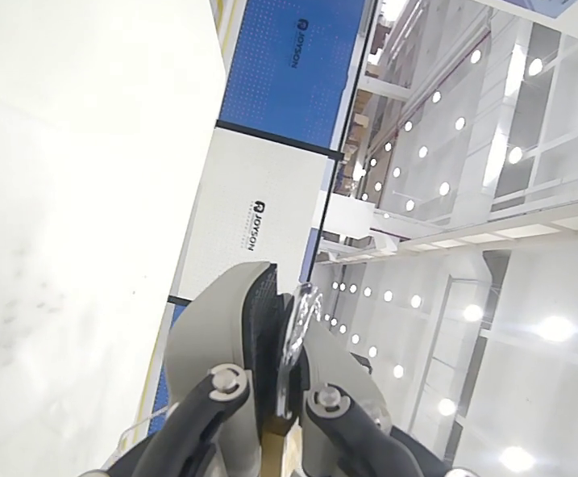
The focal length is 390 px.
[INFO] the spot at (233, 153) distance from lens (cm): 304
[INFO] Distance (the spot at (289, 59), the spot at (136, 161)) (cm): 303
[INFO] depth to the spot at (86, 336) (cm): 33
[INFO] the spot at (79, 25) camera depth (cm): 23
[INFO] depth difference (the spot at (560, 416) farther than the spot at (136, 161)) (cm): 501
[INFO] the spot at (233, 153) to the spot at (560, 416) dist (cm): 609
